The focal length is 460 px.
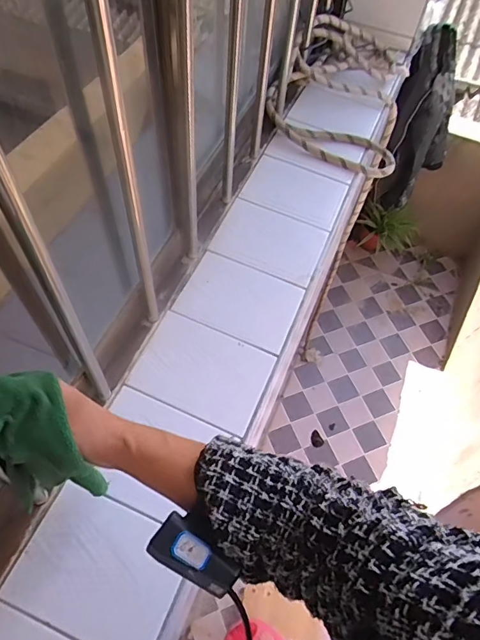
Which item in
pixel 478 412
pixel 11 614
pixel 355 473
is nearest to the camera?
pixel 11 614

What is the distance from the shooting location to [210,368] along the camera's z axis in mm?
672

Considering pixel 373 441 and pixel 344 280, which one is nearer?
pixel 373 441

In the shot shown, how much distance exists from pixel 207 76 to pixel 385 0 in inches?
20.45

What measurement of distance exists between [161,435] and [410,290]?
188.1 centimetres

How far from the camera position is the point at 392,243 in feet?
6.632

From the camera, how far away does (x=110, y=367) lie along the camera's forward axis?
0.631 m

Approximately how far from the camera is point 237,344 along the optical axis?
695mm

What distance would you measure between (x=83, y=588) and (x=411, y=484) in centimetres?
132.7

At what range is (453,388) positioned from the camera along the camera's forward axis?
5.034 feet

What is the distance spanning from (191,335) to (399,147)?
135.0 centimetres

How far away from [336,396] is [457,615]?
1.585m

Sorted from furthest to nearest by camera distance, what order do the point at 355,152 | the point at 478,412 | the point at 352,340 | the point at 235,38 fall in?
the point at 352,340
the point at 478,412
the point at 355,152
the point at 235,38

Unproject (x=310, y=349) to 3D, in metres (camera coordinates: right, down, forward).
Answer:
(0.284, 0.120, 1.840)

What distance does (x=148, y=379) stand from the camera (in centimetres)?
64.6

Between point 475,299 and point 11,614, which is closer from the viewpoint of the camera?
point 11,614

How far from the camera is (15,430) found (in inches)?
14.02

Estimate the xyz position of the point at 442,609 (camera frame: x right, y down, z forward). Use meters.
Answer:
(0.101, 0.144, 0.227)

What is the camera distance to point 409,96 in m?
1.566

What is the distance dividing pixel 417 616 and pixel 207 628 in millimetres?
1358

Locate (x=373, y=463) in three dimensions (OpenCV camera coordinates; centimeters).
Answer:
(47.8, 51.2, 163.3)

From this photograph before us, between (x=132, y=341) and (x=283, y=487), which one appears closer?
(x=283, y=487)

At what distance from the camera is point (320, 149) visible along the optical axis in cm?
89.8
